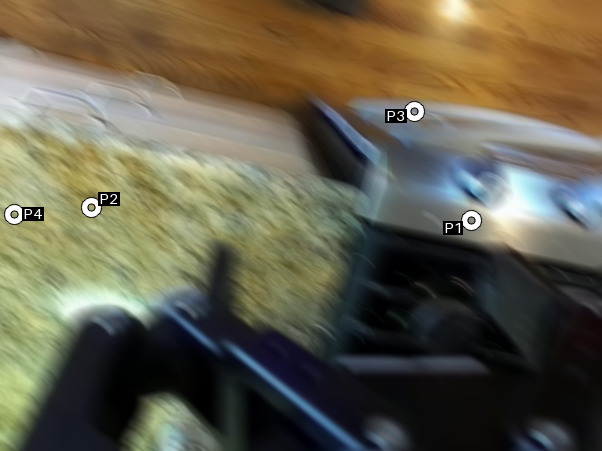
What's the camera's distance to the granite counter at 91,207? About 52.2 centimetres
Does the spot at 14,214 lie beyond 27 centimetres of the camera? Yes
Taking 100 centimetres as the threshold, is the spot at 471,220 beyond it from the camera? No
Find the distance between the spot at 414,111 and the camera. About 92.4 centimetres
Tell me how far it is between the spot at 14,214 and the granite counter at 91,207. About 8.9 centimetres
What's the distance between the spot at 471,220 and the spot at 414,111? About 44.3 centimetres
